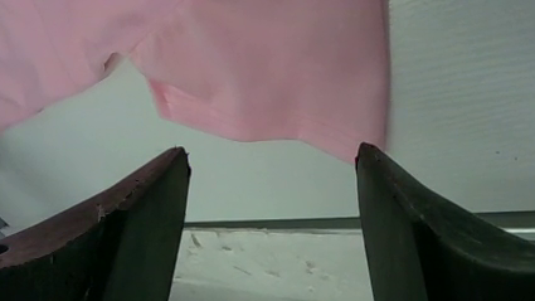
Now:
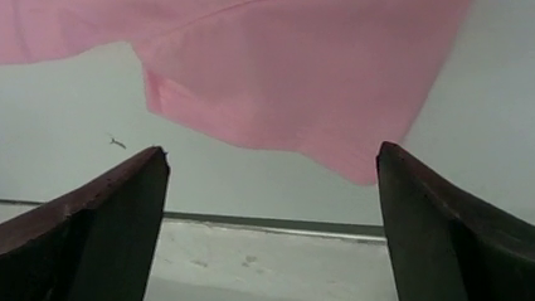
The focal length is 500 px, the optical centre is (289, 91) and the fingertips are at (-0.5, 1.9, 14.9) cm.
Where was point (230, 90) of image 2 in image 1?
[211, 83]
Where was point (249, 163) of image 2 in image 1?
[268, 159]
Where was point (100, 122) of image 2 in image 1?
[145, 138]
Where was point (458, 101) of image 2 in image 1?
[421, 47]
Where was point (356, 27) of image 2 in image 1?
out of view
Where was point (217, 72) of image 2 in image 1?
[194, 68]
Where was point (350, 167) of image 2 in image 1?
[348, 149]
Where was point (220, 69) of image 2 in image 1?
[196, 64]
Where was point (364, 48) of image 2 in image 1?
[300, 10]
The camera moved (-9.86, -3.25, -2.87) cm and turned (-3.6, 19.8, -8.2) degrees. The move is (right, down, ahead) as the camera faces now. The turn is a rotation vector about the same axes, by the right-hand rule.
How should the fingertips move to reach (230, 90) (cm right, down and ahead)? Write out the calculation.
In image 1: (211, 83)
Lens distortion: small
Without the rotation = (211, 83) rotated by (3.6, -19.8, 8.2) degrees = (20, 22)
Parallax in x = 20 − 230 = -210 px
Pixels from centre = 20 − 289 = -269 px
Depth = (focal length × move right − pixels from centre × move ahead) ÷ parallax = (500 × (-9.86) − (-269) × (-2.87)) ÷ (-210) = (-4930 − 772.03) ÷ (-210) = -5702.03 ÷ (-210) = 27.2 cm
Right of the camera = (x − centre x) × depth ÷ focal length = (230 − 289) × 27.2 ÷ 500 = -3.2 cm
Down from the camera = (y − centre y) × depth ÷ focal length = (90 − 91) × 27.2 ÷ 500 = -0.1 cm
Offset = (right, down, depth) − fingertips = (-3.2, -0.1, 27.2) − (-0.5, 1.9, 14.9) = (-2.7, -2.0, 12.3) cm
Between the fingers? no
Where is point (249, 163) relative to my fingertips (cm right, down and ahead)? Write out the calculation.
In image 1: (268, 159)
Lens distortion: small
Without the rotation = (268, 159) rotated by (3.6, -19.8, 8.2) degrees = (78, 114)
Parallax in x = 78 − 249 = -171 px
Pixels from centre = 78 − 289 = -211 px
Depth = (focal length × move right − pixels from centre × move ahead) ÷ parallax = (500 × (-9.86) − (-211) × (-2.87)) ÷ (-171) = (-4930 − 605.57) ÷ (-171) = -5535.57 ÷ (-171) = 32.4 cm
Right of the camera = (x − centre x) × depth ÷ focal length = (249 − 289) × 32.4 ÷ 500 = -2.6 cm
Down from the camera = (y − centre y) × depth ÷ focal length = (163 − 91) × 32.4 ÷ 500 = 4.7 cm
Offset = (right, down, depth) − fingertips = (-2.6, 4.7, 32.4) − (-0.5, 1.9, 14.9) = (-2.1, 2.8, 17.5) cm
Between the fingers? no
